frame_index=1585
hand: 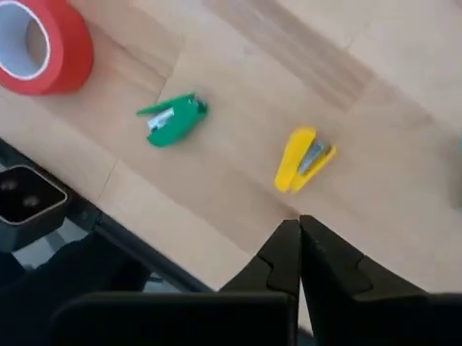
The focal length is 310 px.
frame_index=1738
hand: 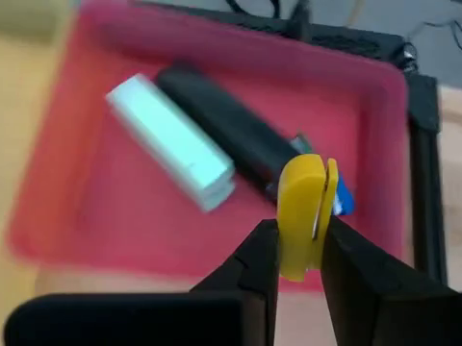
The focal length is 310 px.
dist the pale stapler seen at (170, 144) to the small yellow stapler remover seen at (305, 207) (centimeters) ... 16.7
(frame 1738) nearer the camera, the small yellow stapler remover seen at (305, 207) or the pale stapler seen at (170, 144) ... small yellow stapler remover
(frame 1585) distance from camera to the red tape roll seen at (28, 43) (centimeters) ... 19.9
